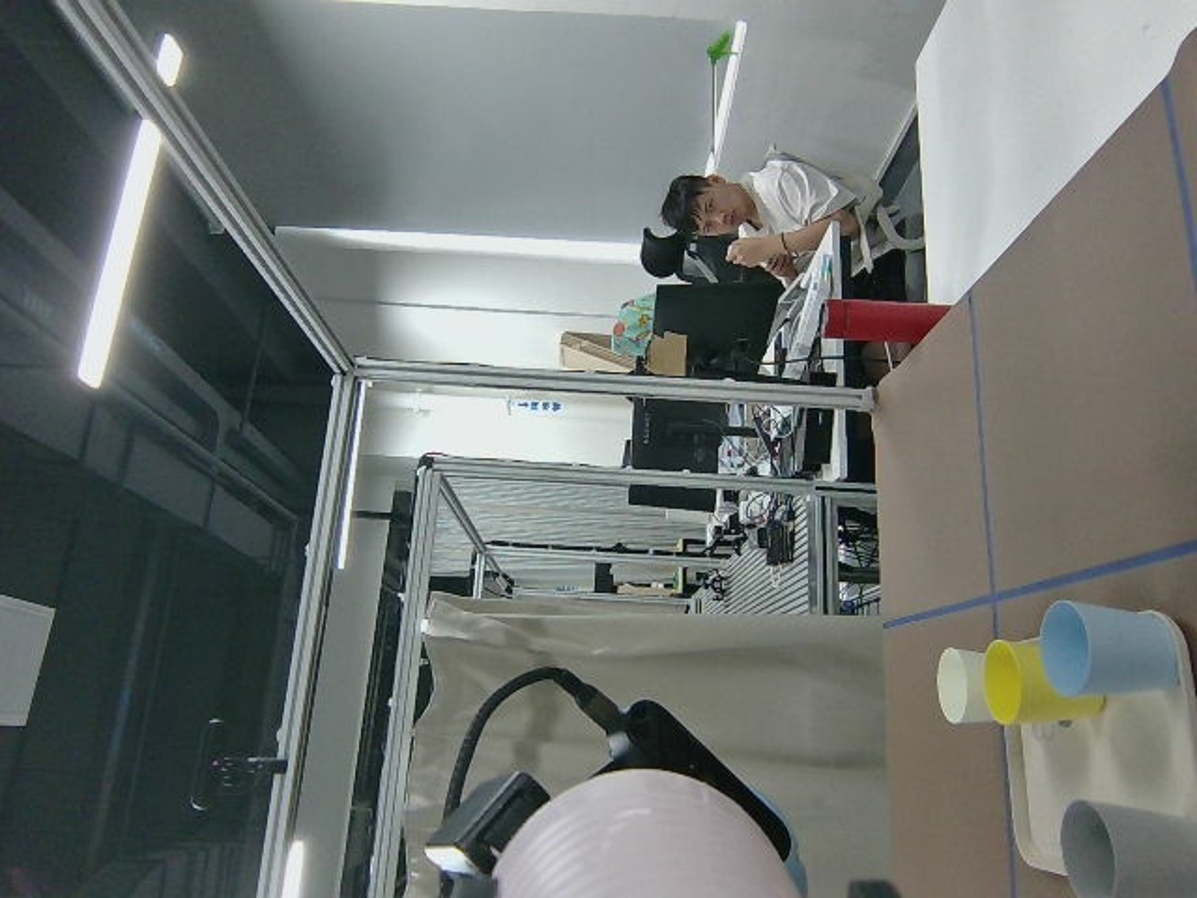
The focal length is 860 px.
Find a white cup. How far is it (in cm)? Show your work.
Pixel: (962, 668)
Edge pixels: (958, 650), (967, 722)
Span in pixels = sqrt((967 - 958)**2 + (722 - 650)**2) = 73 px
Real span ~ 7.2 cm
Distance from the camera = focal length * real span / span in pixels = 860 * 7.2 / 73 = 84.8 cm
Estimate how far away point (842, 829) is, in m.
1.85
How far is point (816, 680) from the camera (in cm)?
194.2
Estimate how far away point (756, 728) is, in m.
1.92
